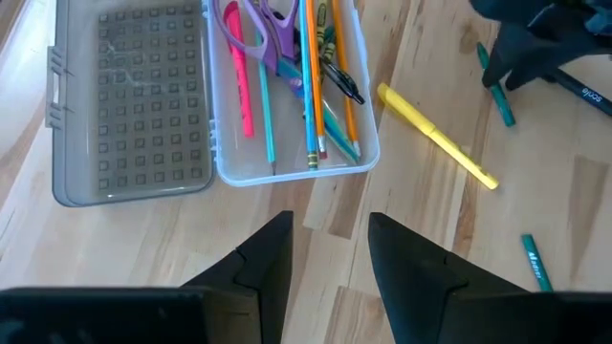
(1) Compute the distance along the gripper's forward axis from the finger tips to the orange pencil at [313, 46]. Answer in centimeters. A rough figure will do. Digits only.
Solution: 19
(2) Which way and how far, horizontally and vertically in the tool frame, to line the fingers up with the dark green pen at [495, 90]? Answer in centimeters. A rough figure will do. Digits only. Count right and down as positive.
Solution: (17, -3)
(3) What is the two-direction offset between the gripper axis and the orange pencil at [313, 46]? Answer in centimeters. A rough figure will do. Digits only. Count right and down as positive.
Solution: (-1, -7)
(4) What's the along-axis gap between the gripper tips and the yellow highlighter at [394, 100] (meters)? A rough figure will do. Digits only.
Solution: 0.19
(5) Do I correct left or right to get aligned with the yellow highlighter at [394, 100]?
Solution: right
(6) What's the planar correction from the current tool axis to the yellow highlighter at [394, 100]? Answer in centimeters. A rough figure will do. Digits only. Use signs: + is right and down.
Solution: (7, -2)
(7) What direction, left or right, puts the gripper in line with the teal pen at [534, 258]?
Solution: right
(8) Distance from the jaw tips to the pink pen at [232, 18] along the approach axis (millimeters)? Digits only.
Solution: 238
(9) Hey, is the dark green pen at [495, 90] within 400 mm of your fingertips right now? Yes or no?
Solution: Yes
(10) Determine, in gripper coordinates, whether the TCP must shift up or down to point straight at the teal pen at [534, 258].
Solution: down
